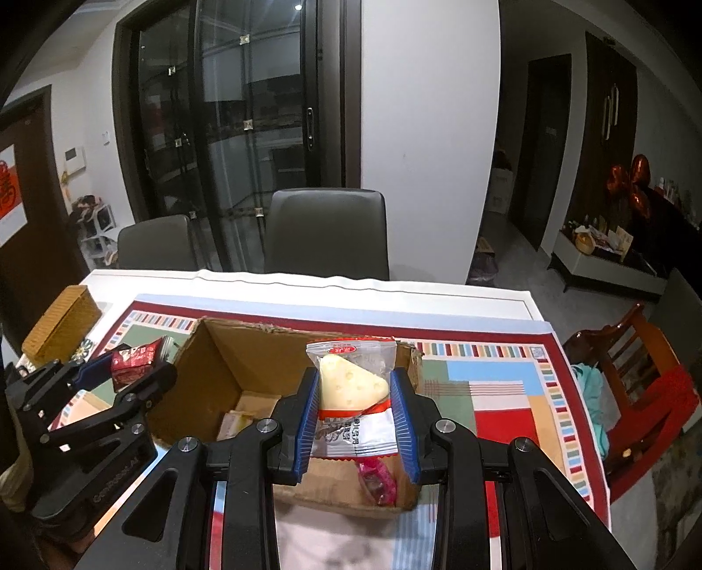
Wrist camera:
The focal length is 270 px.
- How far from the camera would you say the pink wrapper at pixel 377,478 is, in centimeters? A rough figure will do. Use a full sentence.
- The range from the camera to the pink wrapper at pixel 377,478 is 23 cm.
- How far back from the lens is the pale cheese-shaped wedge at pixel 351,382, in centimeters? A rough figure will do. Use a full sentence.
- The pale cheese-shaped wedge at pixel 351,382 lies at roughly 11 cm from the camera.
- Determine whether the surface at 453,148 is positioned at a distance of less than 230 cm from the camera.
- yes
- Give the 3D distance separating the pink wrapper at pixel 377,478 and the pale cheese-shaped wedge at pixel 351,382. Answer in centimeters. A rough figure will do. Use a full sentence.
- The Euclidean distance from the pink wrapper at pixel 377,478 to the pale cheese-shaped wedge at pixel 351,382 measures 19 cm.
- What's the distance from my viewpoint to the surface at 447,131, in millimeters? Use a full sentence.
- Looking through the camera, the surface at 447,131 is about 926 mm away.
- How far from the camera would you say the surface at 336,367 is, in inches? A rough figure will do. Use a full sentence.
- Looking through the camera, the surface at 336,367 is about 4 in away.
